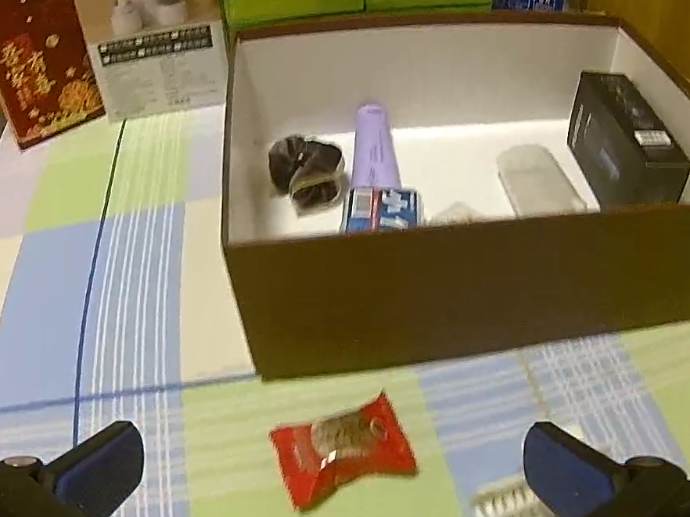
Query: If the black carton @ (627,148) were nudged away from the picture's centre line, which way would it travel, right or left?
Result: right
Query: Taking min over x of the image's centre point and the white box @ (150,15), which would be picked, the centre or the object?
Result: the object
